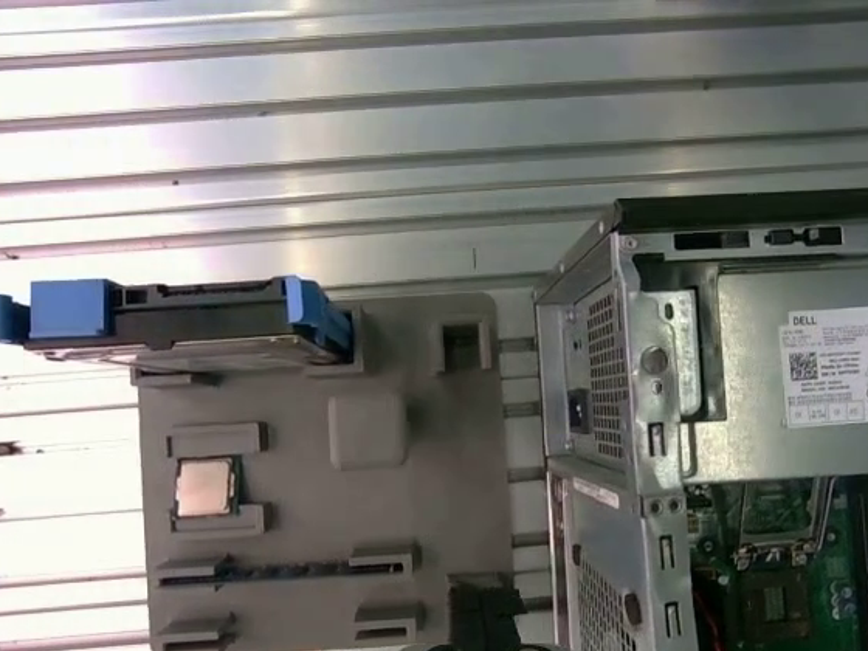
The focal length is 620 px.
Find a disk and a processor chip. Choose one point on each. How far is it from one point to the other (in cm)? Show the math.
Disk: pixel (183, 318), depth ≈ 22.3 cm
Processor chip: pixel (205, 485), depth ≈ 35.7 cm
Offset across the image ≈ 9.5 cm
Depth offset = 35.7 - 22.3 = 13.4 cm
Straight-line distance = √(offset across the image² + depth offset²) = √(9.5² + 13.4²) = 16.4 cm
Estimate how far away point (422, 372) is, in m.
0.37
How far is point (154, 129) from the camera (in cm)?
38.4
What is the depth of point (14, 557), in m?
0.37
